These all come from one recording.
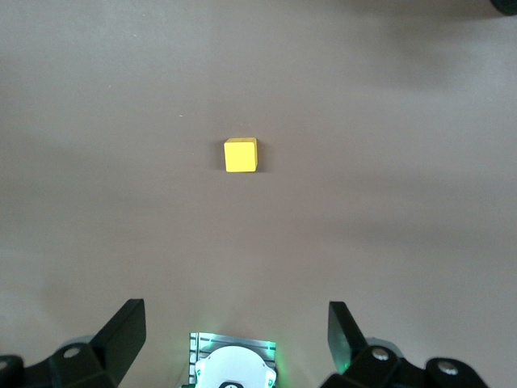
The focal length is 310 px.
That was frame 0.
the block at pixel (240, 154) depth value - 51.6 centimetres
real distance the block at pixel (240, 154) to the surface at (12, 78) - 42.8 centimetres
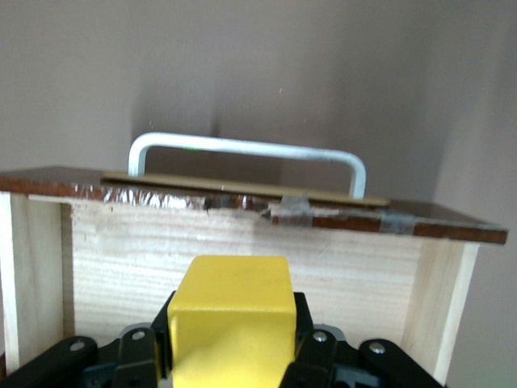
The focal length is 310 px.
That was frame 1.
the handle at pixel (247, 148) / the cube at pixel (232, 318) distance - 12.8 centimetres
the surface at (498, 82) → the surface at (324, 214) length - 29.1 centimetres
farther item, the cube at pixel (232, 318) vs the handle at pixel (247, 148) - The handle
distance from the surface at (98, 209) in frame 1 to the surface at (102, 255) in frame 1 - 4.1 centimetres
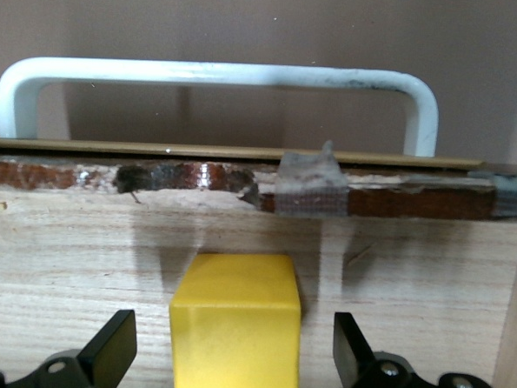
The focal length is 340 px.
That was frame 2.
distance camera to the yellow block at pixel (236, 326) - 12.6 centimetres
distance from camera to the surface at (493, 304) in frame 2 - 17.5 centimetres
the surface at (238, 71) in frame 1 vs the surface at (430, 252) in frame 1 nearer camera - The surface at (430, 252) in frame 1
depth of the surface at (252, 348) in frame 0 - 70.7 centimetres
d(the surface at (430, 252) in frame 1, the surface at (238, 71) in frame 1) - 25.9 centimetres
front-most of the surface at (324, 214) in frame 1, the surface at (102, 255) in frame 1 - The surface at (324, 214) in frame 1
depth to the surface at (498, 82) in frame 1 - 33.2 centimetres
